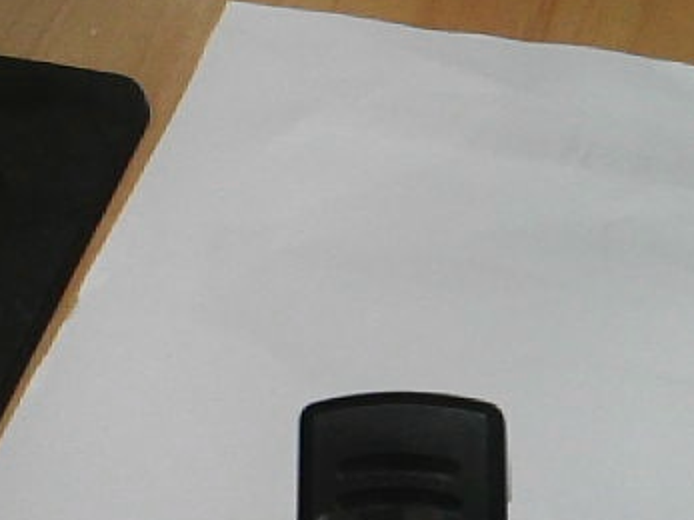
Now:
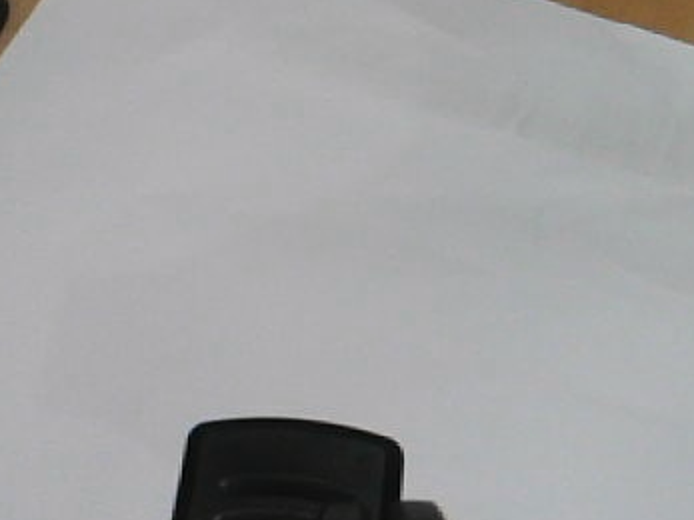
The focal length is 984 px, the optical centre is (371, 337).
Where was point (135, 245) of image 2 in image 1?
[270, 290]
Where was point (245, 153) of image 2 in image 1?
[352, 206]
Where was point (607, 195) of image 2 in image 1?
[662, 208]
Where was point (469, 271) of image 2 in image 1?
[549, 284]
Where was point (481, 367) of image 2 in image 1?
[566, 362]
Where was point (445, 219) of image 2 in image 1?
[524, 243]
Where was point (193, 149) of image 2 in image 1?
[310, 207]
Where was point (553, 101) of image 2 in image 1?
[609, 134]
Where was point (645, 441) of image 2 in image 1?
out of view
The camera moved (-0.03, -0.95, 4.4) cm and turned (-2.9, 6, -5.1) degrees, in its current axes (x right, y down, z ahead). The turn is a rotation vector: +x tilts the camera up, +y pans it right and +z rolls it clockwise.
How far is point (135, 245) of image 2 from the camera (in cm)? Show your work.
In image 1: (270, 290)
Lens distortion: small
With the camera's turn undone = (270, 290) rotated by (2.9, -6, 5.1) degrees = (171, 225)
Parallax in x = 171 − 135 = 36 px
Pixels from centre = 171 − 371 = -200 px
Depth = (focal length × move right − pixels from centre × move ahead) ÷ parallax = (984 × (-0.03) − (-200) × 4.4) ÷ 36 = (-29.52 − (-880)) ÷ 36 = 850.48 ÷ 36 = 23.6 cm
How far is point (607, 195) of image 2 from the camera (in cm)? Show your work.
In image 1: (662, 208)
Lens distortion: small
With the camera's turn undone = (662, 208) rotated by (2.9, -6, 5.1) degrees = (567, 182)
Parallax in x = 567 − 607 = -40 px
Pixels from centre = 567 − 371 = 196 px
Depth = (focal length × move right − pixels from centre × move ahead) ÷ parallax = (984 × (-0.03) − 196 × 4.4) ÷ (-40) = (-29.52 − 862.4) ÷ (-40) = -891.92 ÷ (-40) = 22.3 cm
